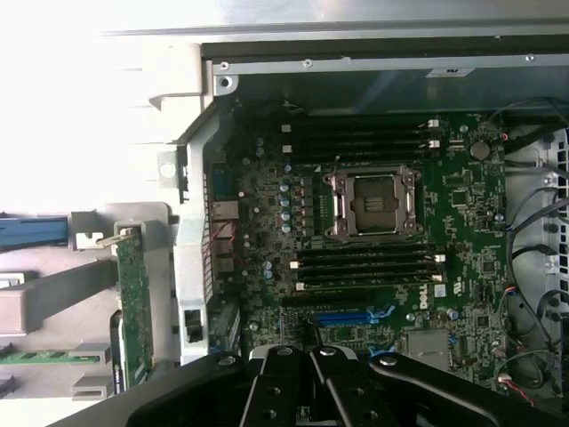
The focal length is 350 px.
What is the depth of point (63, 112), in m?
0.371
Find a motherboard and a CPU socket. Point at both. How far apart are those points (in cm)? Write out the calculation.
Motherboard: at (358, 229), depth ≈ 36.0 cm
CPU socket: at (374, 197), depth ≈ 36.1 cm
Difference across the image ≈ 3.6 cm
Depth difference = 36.1 - 36.0 = 0.1 cm
Distance = √(difference across the image² + depth difference²) = √(3.6² + 0.1²) = 3.6 cm
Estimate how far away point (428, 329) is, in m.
0.369
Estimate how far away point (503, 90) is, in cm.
29.4
